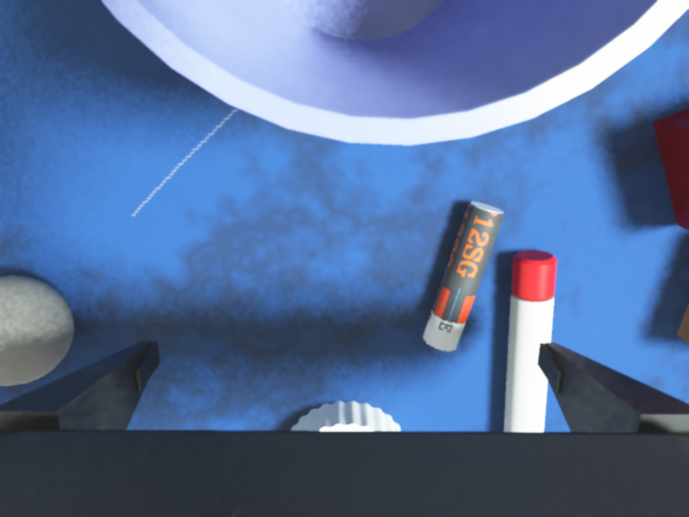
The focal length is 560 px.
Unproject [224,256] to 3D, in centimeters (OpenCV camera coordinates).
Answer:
(-3.6, -0.1, 16.7)

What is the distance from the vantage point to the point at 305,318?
0.569 ft

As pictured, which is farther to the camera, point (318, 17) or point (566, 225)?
point (566, 225)

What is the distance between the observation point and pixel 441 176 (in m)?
0.16

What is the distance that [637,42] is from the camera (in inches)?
2.51

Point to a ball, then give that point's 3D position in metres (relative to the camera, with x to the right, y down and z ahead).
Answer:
[32, 329], at (-0.082, 0.019, 0.146)

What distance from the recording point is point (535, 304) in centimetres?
16.0

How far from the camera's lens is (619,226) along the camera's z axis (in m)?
0.17

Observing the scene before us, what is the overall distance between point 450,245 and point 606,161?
5.0cm

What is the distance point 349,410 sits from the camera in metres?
0.18

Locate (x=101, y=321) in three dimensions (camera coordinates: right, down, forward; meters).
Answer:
(-0.075, 0.019, 0.173)

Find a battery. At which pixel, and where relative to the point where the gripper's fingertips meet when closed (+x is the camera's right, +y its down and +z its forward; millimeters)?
(462, 275), offset (33, -21, 7)

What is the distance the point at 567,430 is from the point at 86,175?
172mm

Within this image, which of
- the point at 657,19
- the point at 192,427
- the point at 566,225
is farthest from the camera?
the point at 192,427

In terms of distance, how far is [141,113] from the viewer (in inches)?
6.02

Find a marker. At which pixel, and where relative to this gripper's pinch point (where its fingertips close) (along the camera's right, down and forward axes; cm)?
(526, 339), offset (5.3, -0.2, 1.2)

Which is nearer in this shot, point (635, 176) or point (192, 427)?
point (635, 176)

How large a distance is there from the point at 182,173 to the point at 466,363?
10.5 centimetres

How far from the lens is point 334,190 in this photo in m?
0.16

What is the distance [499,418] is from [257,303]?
8.9 centimetres
